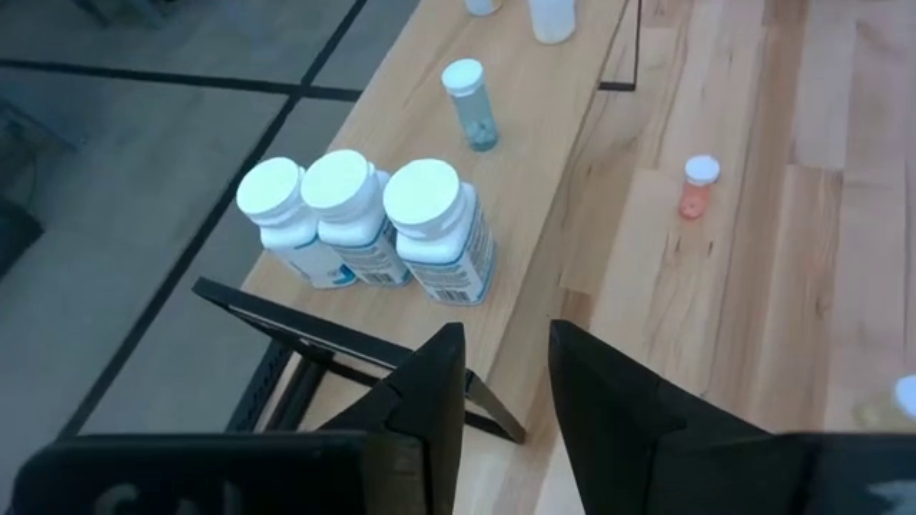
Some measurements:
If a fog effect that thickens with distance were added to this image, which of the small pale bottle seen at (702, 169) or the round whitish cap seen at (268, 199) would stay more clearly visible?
The round whitish cap.
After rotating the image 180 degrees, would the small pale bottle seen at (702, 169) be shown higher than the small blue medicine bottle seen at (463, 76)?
Yes.
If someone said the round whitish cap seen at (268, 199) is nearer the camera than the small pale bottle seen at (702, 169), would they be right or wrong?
Right.
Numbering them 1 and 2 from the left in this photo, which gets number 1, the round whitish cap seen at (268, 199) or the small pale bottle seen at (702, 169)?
The round whitish cap.
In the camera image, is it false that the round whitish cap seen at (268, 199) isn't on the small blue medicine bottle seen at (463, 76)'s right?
No.
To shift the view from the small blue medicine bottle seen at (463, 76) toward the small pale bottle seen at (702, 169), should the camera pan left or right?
Right.
